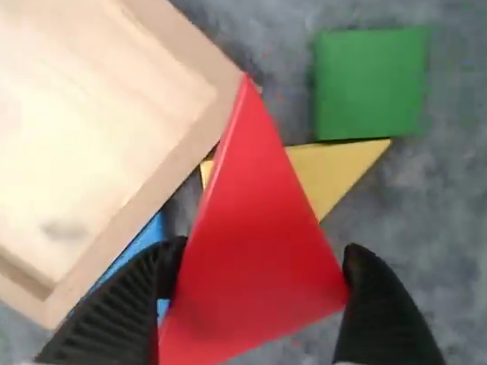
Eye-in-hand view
Which way should the camera turn, left or right, for the green square to still be visible after whatever is at the centre of the current view has left the frame?

right

To shift the view from the green square toward the red triangle near <261, 276>, should the camera pan left or right?

left

If an object sitting exactly at the photo's centre swapped places with the yellow triangle near <327, 168>, which way would the yellow triangle near <327, 168> move, right or left?

left

To tow the wooden tray near <91, 97> closer to the centre of the photo, which side of it should the rope be tied to, right or left?

right

In a coordinate system for this image where y increases upward, would the yellow triangle near <327, 168> get a lower y value than the green square?

yes

Does a leftward nudge carry the wooden tray near <91, 97> away from the centre or toward the centre of the image?

away from the centre

